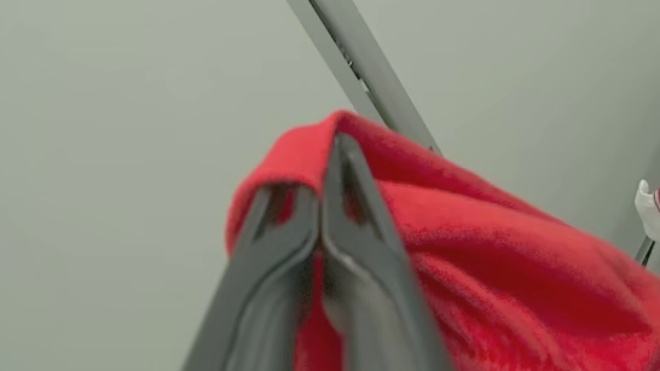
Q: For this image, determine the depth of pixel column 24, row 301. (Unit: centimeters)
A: 47.6
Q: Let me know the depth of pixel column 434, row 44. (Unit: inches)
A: 31.1
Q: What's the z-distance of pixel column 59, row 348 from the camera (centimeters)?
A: 49.2
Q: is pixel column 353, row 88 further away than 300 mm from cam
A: Yes
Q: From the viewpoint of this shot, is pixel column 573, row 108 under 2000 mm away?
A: Yes
